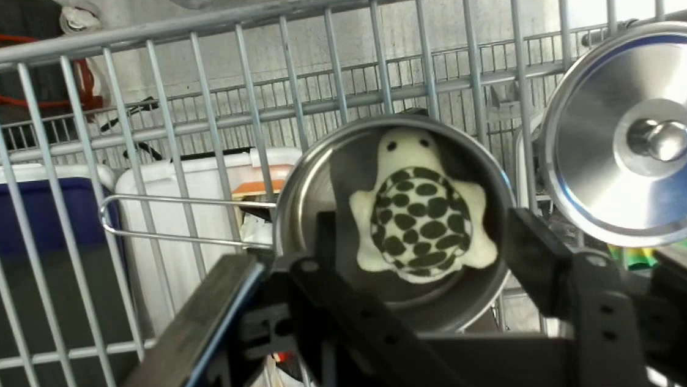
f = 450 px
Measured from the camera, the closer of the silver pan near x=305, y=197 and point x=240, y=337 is point x=240, y=337.
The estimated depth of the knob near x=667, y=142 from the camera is 19.2 cm.
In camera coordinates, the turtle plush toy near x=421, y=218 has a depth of 18.1 cm.
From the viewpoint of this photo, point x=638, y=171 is 20.0 cm away.
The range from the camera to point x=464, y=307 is 19.3 cm.
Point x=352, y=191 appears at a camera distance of 18.9 cm.
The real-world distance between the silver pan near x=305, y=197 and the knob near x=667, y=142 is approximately 15.7 cm.
